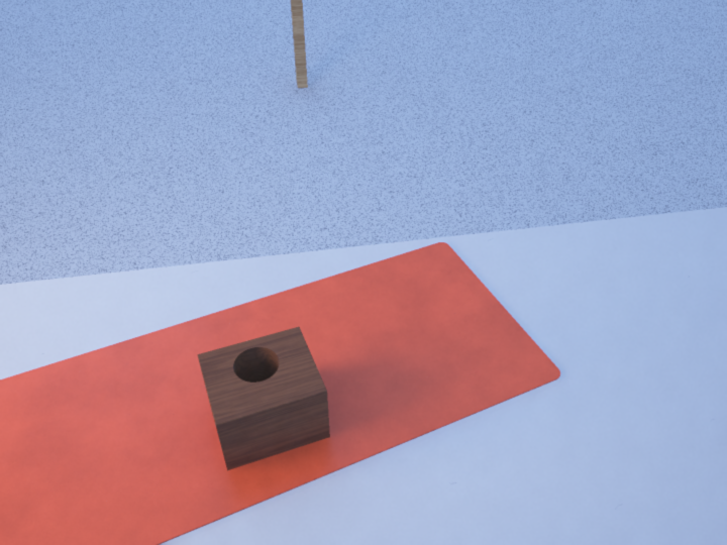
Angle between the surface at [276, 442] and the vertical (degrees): 0
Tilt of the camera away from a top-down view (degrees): 48
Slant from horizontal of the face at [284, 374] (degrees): 0
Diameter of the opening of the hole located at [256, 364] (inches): 1.6
